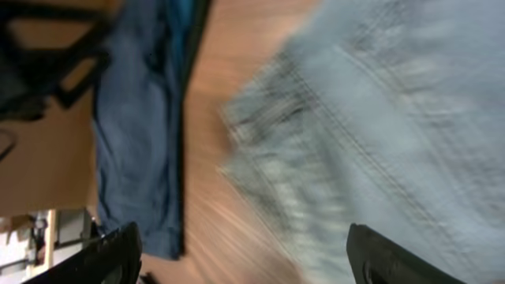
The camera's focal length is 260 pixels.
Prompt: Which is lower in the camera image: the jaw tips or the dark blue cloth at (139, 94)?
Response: The jaw tips

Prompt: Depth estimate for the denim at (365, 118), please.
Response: 8.4in

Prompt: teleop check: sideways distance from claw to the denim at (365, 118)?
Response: Right by 3.8in

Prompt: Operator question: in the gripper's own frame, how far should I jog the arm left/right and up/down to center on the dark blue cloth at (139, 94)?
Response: Left by 7.2in, then down by 1.3in

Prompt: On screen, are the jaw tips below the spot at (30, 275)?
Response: No

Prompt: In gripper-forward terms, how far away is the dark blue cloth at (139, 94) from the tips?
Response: 13.3in

